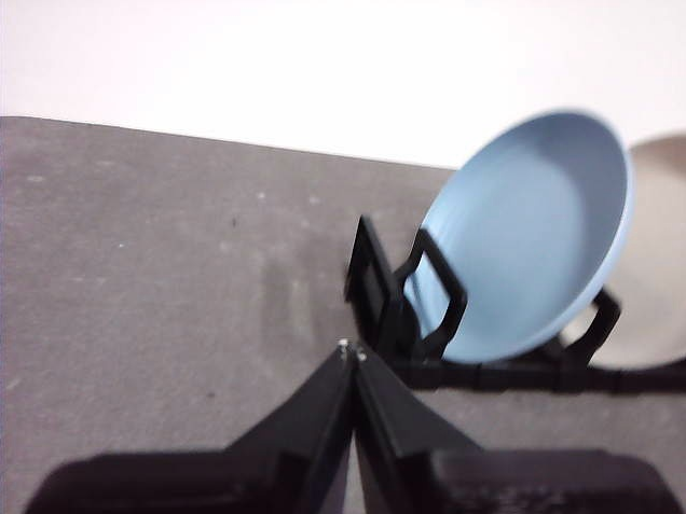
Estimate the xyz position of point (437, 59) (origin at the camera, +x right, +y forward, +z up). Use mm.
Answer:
(141, 734, 296)

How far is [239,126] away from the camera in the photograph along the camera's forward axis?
0.75 m

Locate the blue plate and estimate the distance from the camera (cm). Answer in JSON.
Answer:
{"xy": [531, 237], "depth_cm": 36.2}

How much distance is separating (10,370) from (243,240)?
23.2 cm

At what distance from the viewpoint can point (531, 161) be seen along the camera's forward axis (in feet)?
1.29

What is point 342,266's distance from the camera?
48.5 centimetres

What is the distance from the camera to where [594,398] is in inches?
14.73

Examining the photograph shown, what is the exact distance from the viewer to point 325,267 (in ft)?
1.56

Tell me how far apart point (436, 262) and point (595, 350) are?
0.444 ft

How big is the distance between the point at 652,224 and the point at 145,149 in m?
0.59

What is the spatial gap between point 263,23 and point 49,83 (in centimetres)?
30.8

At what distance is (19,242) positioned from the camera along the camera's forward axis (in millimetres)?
424

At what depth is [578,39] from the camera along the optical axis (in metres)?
0.74

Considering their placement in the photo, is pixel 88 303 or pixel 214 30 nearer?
pixel 88 303

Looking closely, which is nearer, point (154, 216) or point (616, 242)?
point (616, 242)

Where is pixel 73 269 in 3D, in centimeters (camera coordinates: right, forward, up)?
(-21.7, 40.1, -1.0)

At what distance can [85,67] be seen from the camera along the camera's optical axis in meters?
0.68
